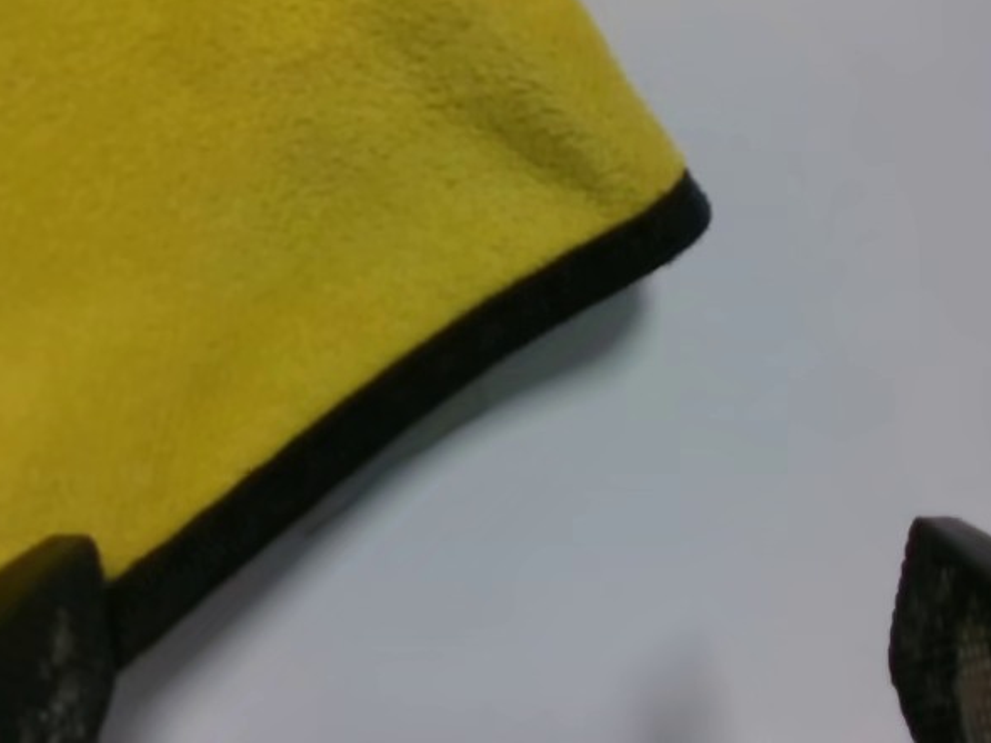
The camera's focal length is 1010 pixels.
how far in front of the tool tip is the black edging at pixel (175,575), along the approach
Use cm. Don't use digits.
Two centimetres
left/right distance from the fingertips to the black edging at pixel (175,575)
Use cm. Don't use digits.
Left four centimetres
